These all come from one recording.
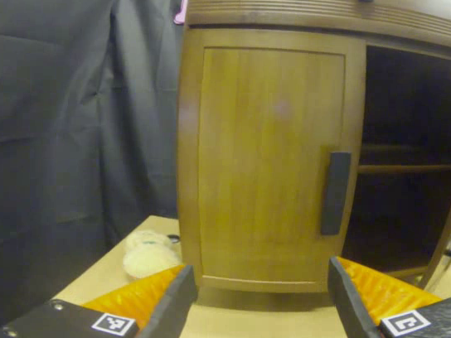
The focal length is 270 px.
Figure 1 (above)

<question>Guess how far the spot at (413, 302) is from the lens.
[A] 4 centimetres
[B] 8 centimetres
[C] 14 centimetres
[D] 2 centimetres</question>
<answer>[B]</answer>
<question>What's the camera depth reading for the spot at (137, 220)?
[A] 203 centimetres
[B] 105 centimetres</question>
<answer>[B]</answer>
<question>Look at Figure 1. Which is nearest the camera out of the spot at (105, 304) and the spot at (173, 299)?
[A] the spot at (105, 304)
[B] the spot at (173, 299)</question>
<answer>[A]</answer>
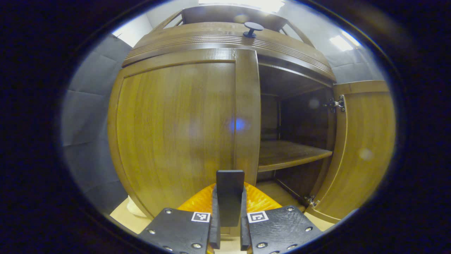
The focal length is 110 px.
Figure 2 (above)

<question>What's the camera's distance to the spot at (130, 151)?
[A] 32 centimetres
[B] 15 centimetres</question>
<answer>[B]</answer>
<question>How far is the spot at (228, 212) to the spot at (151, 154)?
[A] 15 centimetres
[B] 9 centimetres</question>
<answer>[A]</answer>
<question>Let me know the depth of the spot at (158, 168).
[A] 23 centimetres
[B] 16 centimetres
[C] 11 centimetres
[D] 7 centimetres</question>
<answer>[B]</answer>
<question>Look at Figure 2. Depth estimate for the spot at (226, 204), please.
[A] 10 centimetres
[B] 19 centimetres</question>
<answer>[A]</answer>
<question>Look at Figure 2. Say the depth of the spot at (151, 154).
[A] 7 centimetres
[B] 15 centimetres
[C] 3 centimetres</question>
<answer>[B]</answer>
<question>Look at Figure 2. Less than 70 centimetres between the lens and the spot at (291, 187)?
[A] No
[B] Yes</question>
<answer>[B]</answer>
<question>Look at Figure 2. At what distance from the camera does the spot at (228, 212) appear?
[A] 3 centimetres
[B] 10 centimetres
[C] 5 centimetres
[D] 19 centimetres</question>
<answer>[B]</answer>
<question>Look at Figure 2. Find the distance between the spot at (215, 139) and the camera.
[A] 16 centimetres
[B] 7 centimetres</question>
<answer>[A]</answer>
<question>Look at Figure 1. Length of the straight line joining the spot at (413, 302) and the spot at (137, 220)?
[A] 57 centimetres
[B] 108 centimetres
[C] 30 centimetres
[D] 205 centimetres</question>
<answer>[B]</answer>
